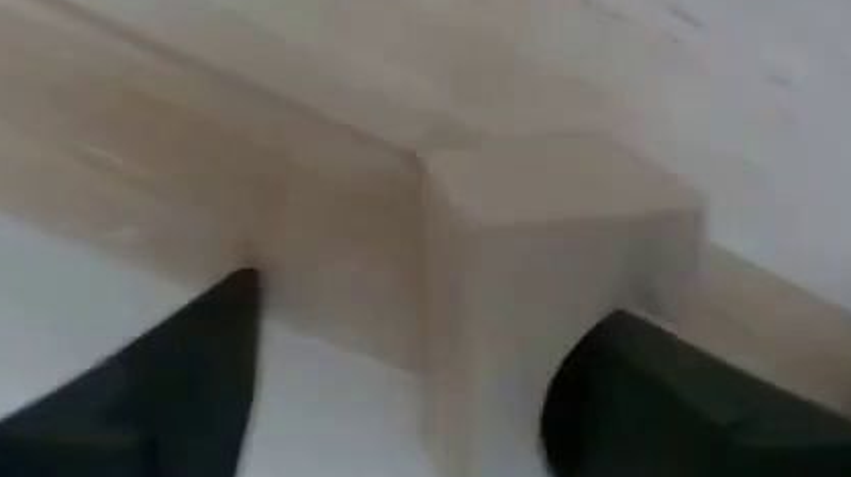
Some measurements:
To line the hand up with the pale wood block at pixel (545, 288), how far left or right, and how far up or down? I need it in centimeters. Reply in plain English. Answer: To line the gripper up with the pale wood block at pixel (545, 288), it should move 1.5 cm right and 1.6 cm up.
